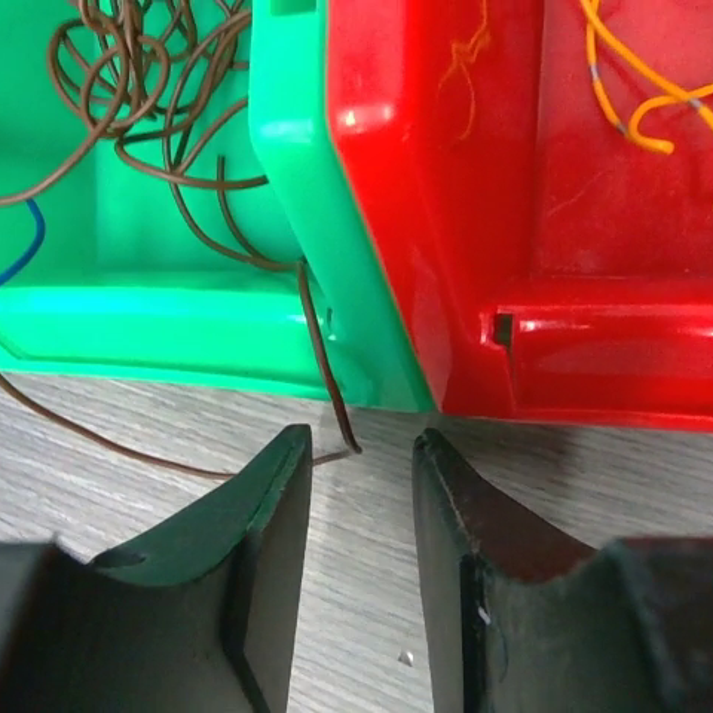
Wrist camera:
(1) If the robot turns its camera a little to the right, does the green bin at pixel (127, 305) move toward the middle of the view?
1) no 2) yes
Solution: 1) no
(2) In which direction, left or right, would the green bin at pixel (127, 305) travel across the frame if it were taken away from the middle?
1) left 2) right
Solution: 1) left
